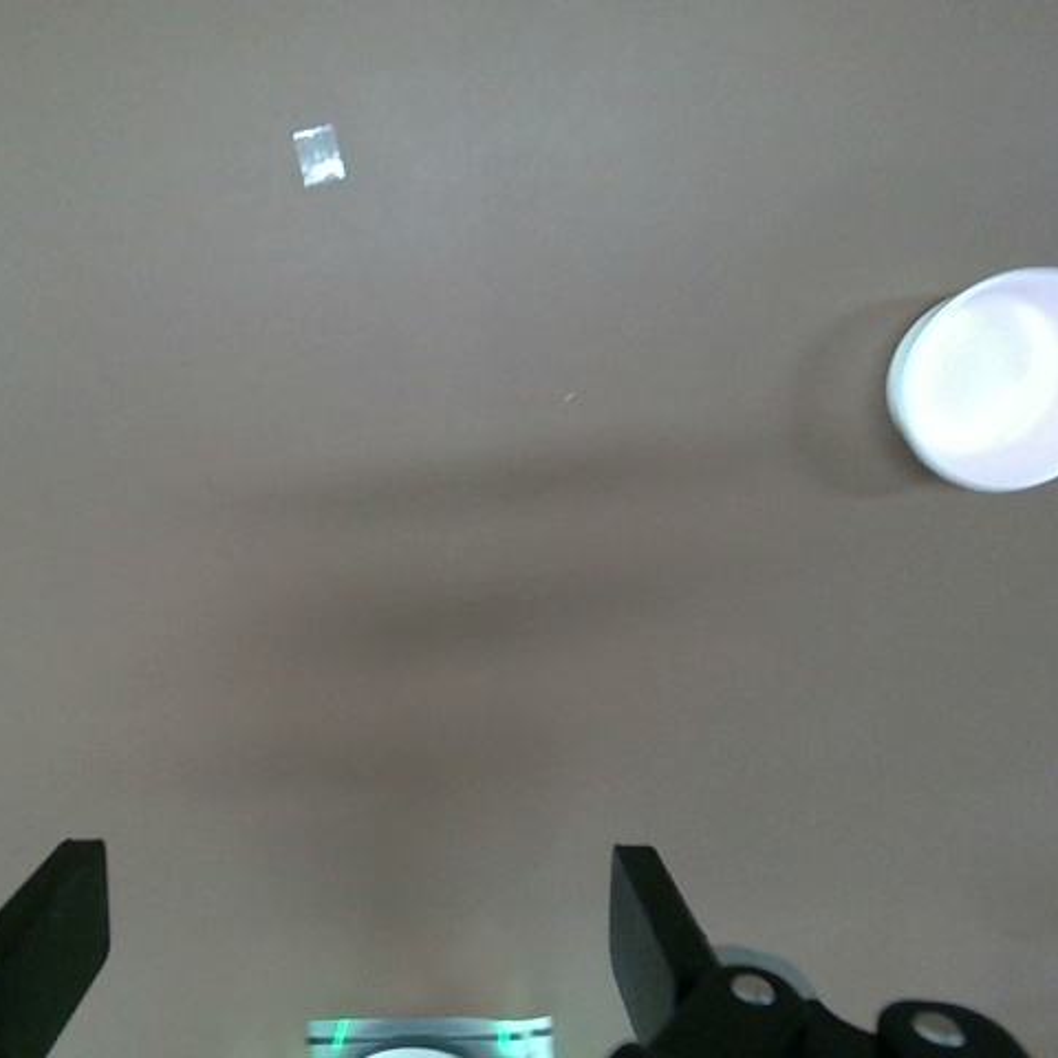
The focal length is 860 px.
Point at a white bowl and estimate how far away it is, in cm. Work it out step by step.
Position in the image: (999, 386)
Opposite edges: (1000, 274), (1000, 490)
Apparent size = 490 - 274 = 216 px
Actual size: about 12.1 cm
Distance = focal length * actual size / apparent size = 860 * 12.1 / 216 = 48.2 cm
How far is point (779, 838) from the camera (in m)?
0.61
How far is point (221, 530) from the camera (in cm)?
57.1
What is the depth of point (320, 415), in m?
0.54
